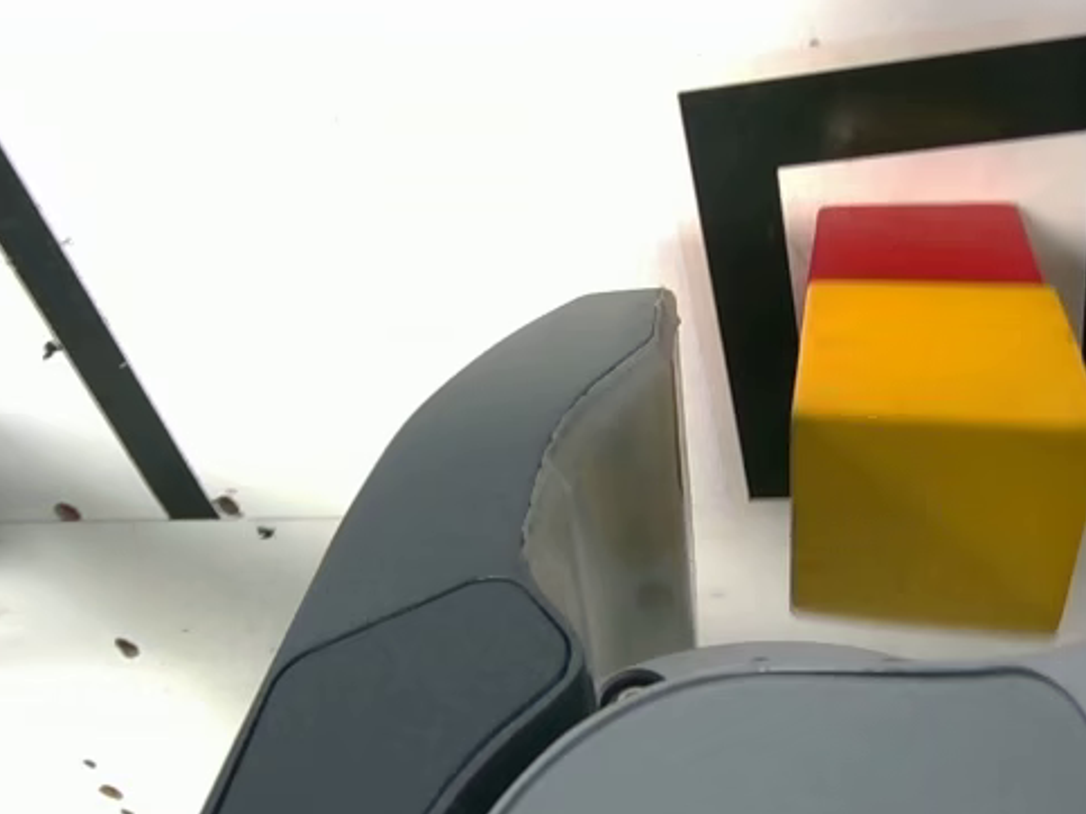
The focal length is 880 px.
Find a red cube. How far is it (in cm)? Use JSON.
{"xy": [922, 241], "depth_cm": 16.5}
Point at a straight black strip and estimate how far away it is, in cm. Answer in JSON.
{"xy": [66, 336], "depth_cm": 24.6}
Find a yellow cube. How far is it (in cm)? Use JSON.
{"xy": [940, 448], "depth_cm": 11.7}
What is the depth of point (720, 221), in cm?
19.1
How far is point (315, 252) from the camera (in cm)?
21.5
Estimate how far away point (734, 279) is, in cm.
19.8
